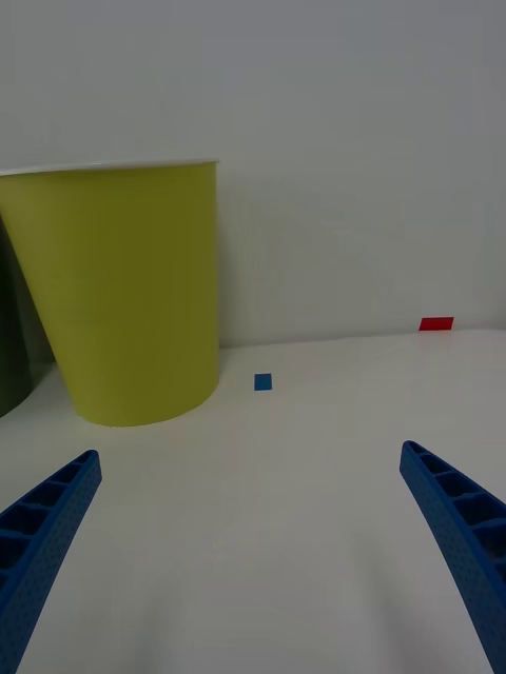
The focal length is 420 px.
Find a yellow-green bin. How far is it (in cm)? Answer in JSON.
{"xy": [125, 290], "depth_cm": 33.8}
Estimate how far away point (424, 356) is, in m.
0.490
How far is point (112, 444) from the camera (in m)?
0.366
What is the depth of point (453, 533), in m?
0.106
